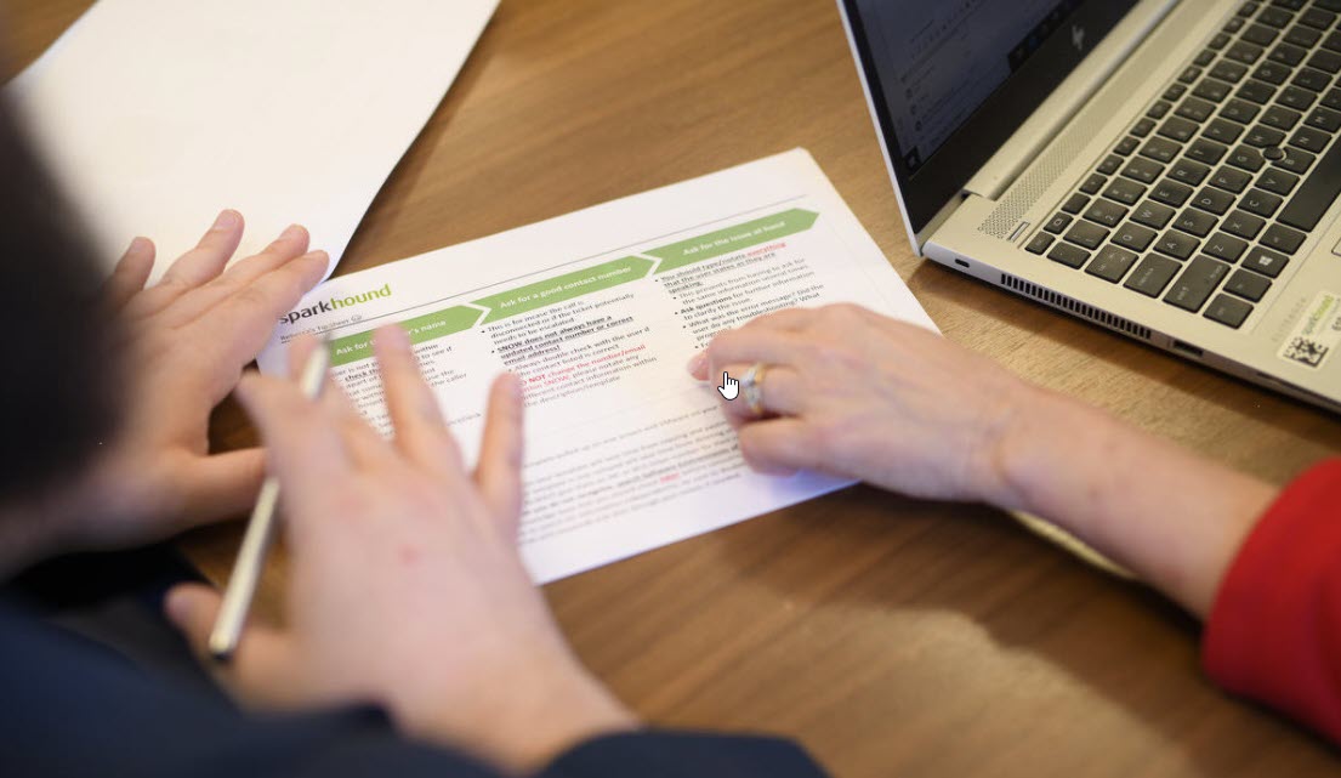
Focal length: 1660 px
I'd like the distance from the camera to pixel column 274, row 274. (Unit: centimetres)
71.6 cm.
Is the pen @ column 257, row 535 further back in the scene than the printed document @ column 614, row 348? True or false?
False.
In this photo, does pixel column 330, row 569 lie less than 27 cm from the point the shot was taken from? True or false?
False.
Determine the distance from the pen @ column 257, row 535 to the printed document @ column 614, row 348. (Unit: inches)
7.0 in.
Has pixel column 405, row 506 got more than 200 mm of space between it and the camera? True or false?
True.
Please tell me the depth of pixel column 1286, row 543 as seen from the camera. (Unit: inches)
21.8 in.
